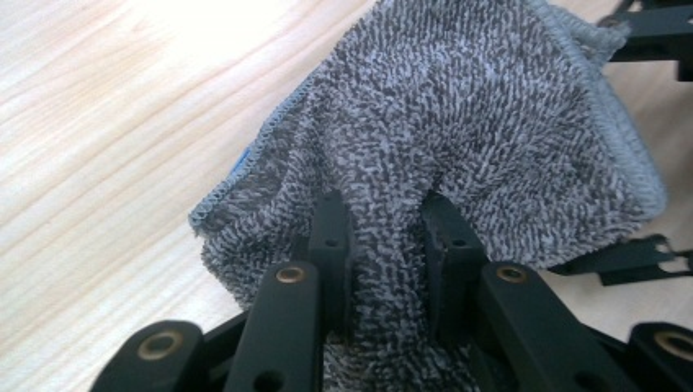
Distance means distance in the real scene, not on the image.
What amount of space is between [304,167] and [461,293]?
0.176 ft

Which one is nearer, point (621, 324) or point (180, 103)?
point (621, 324)

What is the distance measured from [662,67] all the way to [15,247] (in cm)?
31.7

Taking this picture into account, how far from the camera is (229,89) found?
174mm

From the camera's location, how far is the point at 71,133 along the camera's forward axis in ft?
0.547

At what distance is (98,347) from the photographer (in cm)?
14.0

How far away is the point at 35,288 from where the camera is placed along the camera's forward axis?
0.146 meters

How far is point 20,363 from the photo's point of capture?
138mm

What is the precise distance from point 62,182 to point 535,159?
0.191m

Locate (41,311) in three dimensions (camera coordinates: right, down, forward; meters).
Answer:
(-0.124, 0.047, 0.144)

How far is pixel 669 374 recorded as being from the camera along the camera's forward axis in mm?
51

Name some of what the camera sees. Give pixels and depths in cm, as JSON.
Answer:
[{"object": "cloth", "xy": [458, 123], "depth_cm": 9.3}]

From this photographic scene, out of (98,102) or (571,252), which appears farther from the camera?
(98,102)

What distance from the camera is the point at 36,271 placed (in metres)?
0.148

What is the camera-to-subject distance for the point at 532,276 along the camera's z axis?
0.067 metres

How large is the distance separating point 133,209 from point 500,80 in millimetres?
154

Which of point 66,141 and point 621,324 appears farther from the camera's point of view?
point 66,141

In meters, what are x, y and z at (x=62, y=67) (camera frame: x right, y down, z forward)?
(-0.143, -0.065, 0.177)
